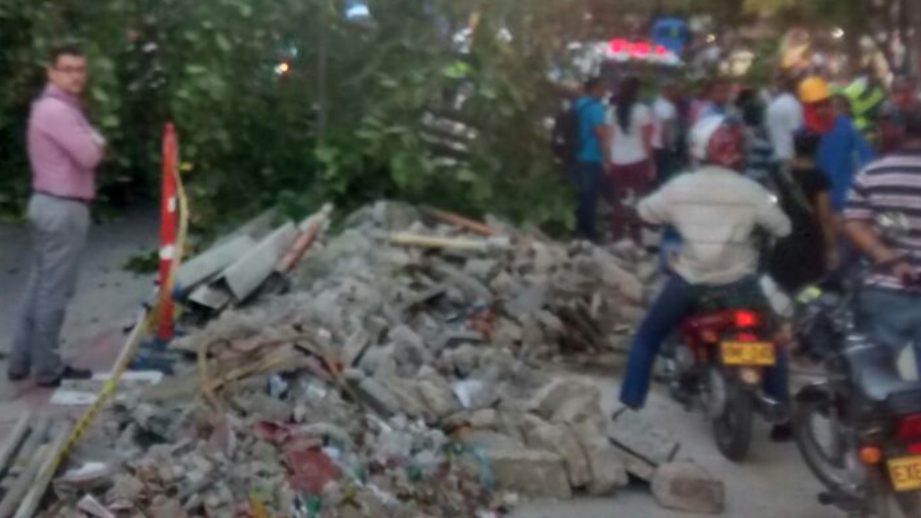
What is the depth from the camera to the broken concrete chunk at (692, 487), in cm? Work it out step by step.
Edges: (650, 483), (725, 491)
Physical size across the line of sight: about 31.7 cm
Size in pixels = sqrt((725 - 650)^2 + (491 - 483)^2) = 75 px
Focal length: about 1770 px
Depth = focal length * physical size / size in pixels = 1770 * 31.7 / 75 = 748.1 cm
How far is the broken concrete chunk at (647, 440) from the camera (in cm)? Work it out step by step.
Edges: (611, 414), (671, 461)
Physical size across the line of sight: about 33.8 cm
Size in pixels = sqrt((671 - 611)^2 + (461 - 414)^2) = 76 px
Depth = focal length * physical size / size in pixels = 1770 * 33.8 / 76 = 787.2 cm
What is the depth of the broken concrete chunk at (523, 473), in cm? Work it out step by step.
Edges: (488, 468), (567, 473)
Physical size across the line of sight: about 33.5 cm
Size in pixels = sqrt((567 - 488)^2 + (473 - 468)^2) = 79 px
Depth = focal length * physical size / size in pixels = 1770 * 33.5 / 79 = 750.6 cm
